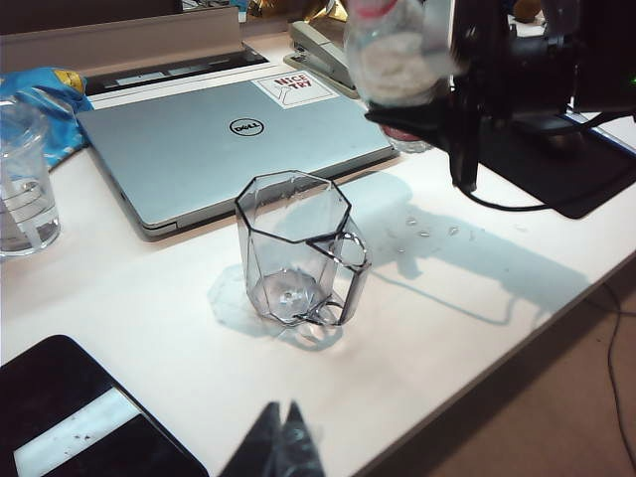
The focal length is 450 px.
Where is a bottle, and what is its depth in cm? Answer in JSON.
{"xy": [394, 54], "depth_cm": 31.1}
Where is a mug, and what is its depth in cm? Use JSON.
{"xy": [297, 247], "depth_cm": 29.3}
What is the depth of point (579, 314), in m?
1.460
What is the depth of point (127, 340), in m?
0.341
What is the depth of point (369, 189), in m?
0.509
